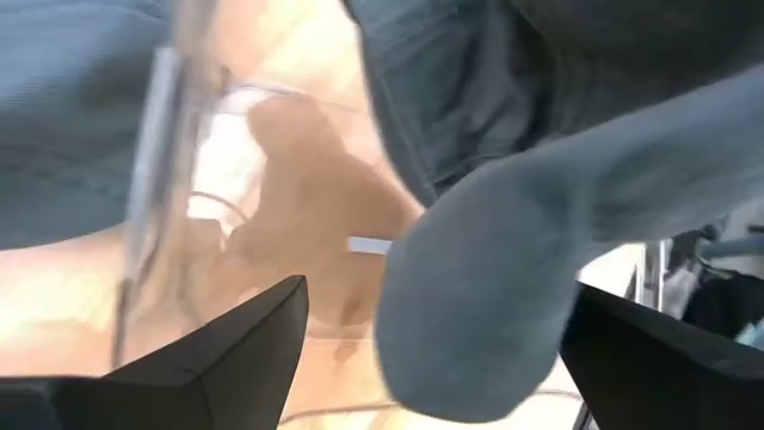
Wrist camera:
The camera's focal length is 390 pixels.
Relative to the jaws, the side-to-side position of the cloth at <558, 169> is 19 mm right.
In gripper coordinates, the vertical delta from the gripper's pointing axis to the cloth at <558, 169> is 41 mm up.
